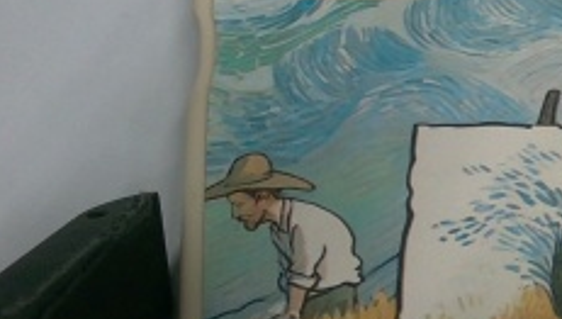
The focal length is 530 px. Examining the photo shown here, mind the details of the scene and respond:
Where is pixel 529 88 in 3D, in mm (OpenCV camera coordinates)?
(46, -13, 93)

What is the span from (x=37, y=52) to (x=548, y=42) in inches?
4.28

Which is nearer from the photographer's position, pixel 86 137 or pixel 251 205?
pixel 251 205

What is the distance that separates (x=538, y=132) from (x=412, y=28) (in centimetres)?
3.2

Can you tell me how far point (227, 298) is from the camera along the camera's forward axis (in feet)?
0.285

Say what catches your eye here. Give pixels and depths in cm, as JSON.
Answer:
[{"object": "phone case", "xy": [417, 254], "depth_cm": 8.4}]

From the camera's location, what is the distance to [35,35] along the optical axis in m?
0.129

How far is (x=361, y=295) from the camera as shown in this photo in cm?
8.3

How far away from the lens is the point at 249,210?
0.302 feet

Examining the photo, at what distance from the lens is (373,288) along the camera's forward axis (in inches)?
3.26

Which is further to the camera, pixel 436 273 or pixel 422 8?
pixel 422 8

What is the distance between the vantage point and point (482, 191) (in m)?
0.086

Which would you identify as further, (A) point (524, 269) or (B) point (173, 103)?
(B) point (173, 103)

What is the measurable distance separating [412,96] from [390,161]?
0.55 inches

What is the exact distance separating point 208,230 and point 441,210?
40 mm

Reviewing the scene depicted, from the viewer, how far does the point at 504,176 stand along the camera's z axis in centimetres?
8.7

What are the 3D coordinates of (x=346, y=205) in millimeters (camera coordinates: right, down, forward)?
(11, 8, 89)

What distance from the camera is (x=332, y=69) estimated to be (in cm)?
10.1
